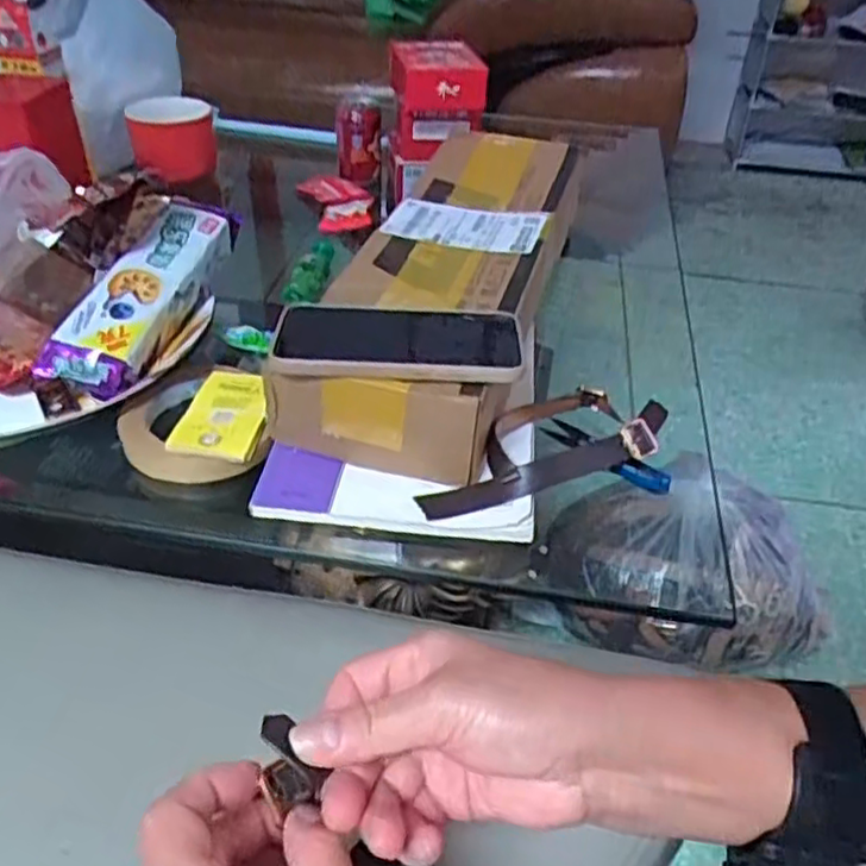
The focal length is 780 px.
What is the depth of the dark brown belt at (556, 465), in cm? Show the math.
Edge pixels: (413, 499), (666, 417)
Physical size ~ 18.0 cm
Apparent size = sqrt((666 - 413)**2 + (499 - 417)**2) = 266 px
Depth = focal length * physical size / apparent size = 780 * 18.0 / 266 = 52.8 cm
